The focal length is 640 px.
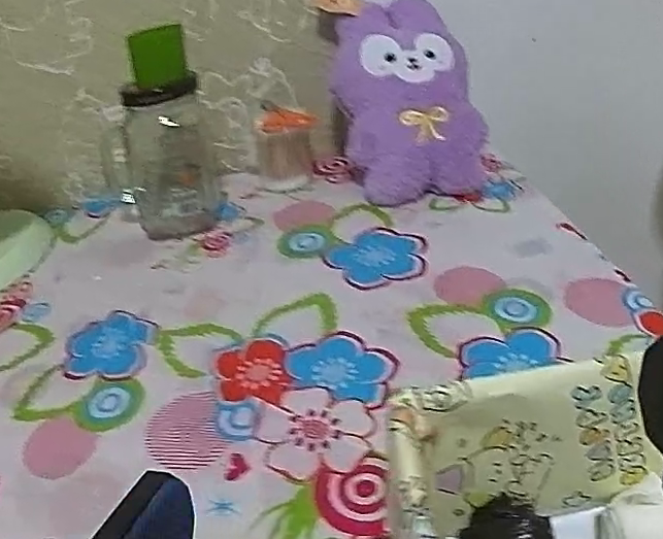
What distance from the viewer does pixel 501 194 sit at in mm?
598

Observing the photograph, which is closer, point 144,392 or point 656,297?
point 144,392

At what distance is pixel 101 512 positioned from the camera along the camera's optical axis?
31.7 cm

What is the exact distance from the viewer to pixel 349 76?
1.986ft

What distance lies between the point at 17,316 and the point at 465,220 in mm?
406

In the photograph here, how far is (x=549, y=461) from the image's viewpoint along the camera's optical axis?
244 mm

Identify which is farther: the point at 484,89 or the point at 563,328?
the point at 484,89

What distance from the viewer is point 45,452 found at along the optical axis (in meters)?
0.360

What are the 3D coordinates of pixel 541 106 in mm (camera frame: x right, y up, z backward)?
(254, 205, -737)

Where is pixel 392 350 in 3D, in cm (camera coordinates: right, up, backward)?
(3.9, -5.3, -41.2)

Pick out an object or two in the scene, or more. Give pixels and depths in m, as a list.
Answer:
- table (343, 299): 0.469 m
- purple plush (410, 103): 0.578 m

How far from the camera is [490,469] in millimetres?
245

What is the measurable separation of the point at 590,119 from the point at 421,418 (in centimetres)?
65.5

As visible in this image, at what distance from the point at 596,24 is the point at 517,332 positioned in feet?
1.590

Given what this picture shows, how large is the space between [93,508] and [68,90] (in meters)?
0.480

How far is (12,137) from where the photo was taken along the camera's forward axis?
2.124 feet

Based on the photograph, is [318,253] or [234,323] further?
[318,253]

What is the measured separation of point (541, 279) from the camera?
1.520ft
